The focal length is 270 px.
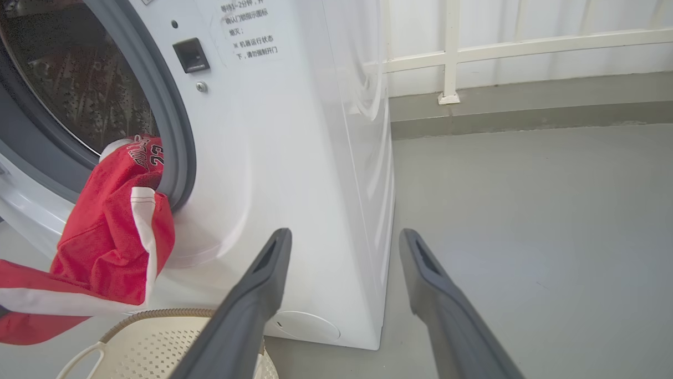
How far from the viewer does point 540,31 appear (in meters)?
0.805

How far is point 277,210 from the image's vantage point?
249 mm

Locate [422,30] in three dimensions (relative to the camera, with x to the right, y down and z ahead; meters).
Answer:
(0.272, -0.500, 0.853)

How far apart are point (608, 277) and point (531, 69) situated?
772 mm

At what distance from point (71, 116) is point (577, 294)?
0.837 metres

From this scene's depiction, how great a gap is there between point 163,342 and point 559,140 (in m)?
1.089

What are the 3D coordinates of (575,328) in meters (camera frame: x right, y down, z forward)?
(0.359, 0.208, 0.390)

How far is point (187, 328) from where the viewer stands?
42.0 cm

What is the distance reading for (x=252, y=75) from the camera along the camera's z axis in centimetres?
17.6

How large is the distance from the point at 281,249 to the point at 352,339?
360mm

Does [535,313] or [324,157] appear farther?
[535,313]

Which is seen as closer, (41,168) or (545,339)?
(41,168)

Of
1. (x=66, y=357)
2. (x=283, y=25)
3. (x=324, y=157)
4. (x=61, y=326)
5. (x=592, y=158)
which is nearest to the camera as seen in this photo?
(x=283, y=25)

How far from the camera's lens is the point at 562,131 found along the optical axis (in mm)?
818

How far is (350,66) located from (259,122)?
0.370 feet

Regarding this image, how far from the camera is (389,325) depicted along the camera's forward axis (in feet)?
1.483

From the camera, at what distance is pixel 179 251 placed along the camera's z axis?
1.191 feet

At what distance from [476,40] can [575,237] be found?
65.4 centimetres

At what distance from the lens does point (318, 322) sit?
375 mm

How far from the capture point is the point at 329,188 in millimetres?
221

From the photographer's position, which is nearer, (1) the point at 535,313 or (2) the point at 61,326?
(2) the point at 61,326

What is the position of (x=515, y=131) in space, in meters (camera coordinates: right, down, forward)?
(0.570, -0.183, 0.857)

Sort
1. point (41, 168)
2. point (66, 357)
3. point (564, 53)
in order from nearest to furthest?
point (41, 168) → point (66, 357) → point (564, 53)
